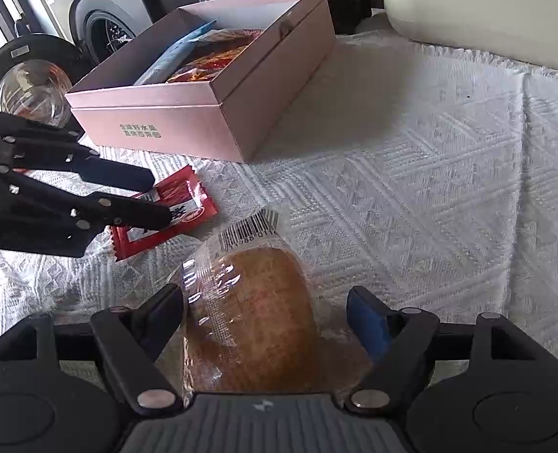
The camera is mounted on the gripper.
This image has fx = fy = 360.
Prompt: Is the surface at [237, 168] set back farther from the camera than the surface at [441, 153]? Yes or no?
Response: Yes

Prompt: Which one is deeper in the image, the surface at [29, 150] or the surface at [40, 203]?
Response: The surface at [29, 150]

Prompt: At what distance from the camera does the surface at [461, 222] appear?
Response: About 18.1 cm

Prompt: Camera-to-surface at [430, 168] range?
Response: About 21.1 cm

Prompt: does the surface at [369, 218] exceed 10 cm in distance from the camera
Yes or no?
Response: Yes

